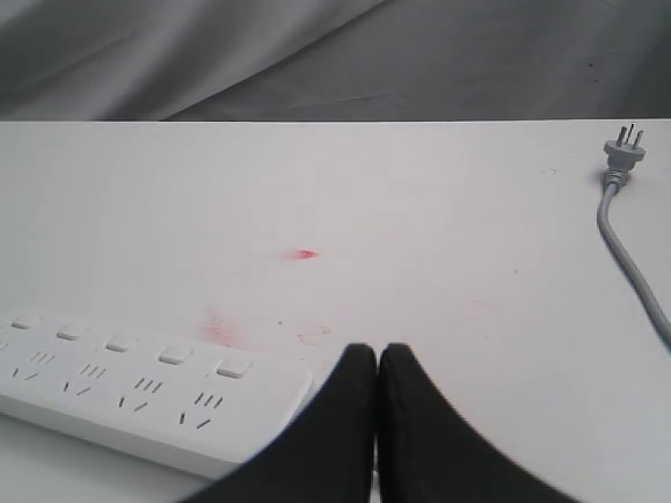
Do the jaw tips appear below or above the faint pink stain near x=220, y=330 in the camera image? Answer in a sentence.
In the camera image, the jaw tips are below the faint pink stain near x=220, y=330.
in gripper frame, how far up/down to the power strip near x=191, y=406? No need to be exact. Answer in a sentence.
The TCP, moving up or down in the gripper's own frame to center on the power strip near x=191, y=406, needs to go 11 cm down.
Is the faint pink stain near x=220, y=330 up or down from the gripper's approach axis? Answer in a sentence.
To aim directly at the faint pink stain near x=220, y=330, the end effector must shift, in its own frame, down.
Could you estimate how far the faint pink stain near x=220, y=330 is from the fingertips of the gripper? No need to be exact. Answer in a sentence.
Measured from the fingertips, the faint pink stain near x=220, y=330 is 31 cm away.
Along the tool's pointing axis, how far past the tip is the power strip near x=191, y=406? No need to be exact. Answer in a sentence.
Depth-wise, along the approach, the power strip near x=191, y=406 lies in front of the fingers by 16 cm.
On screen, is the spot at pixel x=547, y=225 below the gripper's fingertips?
No.
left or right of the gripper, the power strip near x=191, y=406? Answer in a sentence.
Relative to my fingers, the power strip near x=191, y=406 is on my left.
